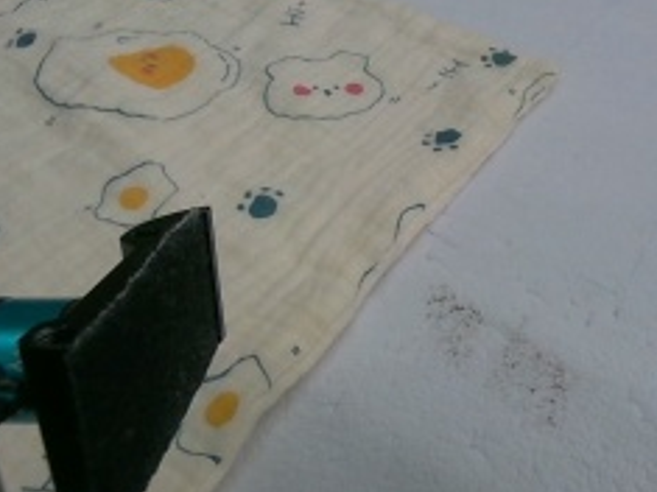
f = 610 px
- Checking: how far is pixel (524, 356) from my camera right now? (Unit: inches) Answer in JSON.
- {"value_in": 6.9}
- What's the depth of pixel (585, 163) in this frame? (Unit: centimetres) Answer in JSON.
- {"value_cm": 22.7}
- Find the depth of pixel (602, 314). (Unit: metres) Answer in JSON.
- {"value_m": 0.182}
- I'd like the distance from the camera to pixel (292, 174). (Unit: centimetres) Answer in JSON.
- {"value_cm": 23.0}
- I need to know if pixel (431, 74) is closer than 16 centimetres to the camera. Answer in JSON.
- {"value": false}
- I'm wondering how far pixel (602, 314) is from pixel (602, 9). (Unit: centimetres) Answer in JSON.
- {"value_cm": 20.2}
